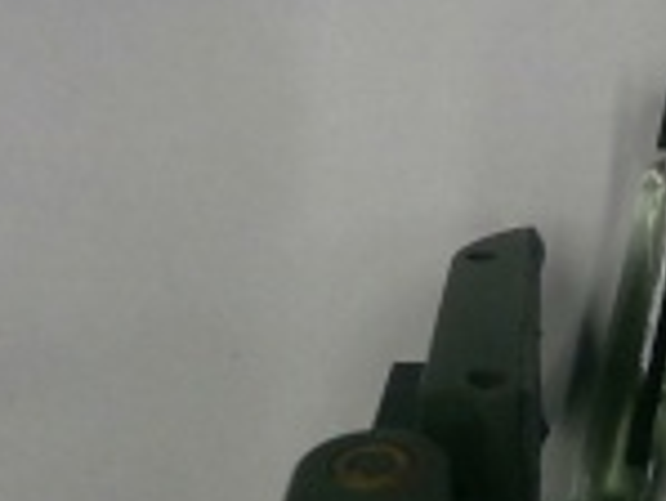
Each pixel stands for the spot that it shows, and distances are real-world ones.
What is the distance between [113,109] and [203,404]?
3.6 cm

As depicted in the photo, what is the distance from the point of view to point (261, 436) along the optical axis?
4.45 inches

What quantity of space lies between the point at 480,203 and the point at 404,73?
0.057 ft

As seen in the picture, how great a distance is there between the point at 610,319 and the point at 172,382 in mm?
50

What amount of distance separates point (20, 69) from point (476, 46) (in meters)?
0.05

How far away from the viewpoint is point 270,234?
0.375 feet

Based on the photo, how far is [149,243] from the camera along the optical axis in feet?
0.39

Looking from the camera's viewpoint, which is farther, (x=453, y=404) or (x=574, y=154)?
(x=574, y=154)

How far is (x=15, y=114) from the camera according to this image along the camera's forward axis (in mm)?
123

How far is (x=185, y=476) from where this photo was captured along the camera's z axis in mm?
115

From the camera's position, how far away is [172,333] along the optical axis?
116 mm

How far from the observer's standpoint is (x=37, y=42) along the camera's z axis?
123 millimetres

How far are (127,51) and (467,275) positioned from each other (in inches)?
2.16

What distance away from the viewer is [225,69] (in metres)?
0.12

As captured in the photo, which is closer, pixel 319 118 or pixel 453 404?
pixel 453 404

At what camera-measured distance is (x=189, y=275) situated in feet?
0.38

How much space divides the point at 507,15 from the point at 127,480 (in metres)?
0.07

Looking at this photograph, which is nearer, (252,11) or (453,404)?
(453,404)

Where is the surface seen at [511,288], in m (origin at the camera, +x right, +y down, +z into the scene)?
(0.015, 0.003, 0.082)

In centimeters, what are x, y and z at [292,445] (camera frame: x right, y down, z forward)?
(-0.4, 2.2, 11.2)

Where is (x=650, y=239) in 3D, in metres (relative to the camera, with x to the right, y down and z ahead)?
(0.034, -0.001, 0.101)
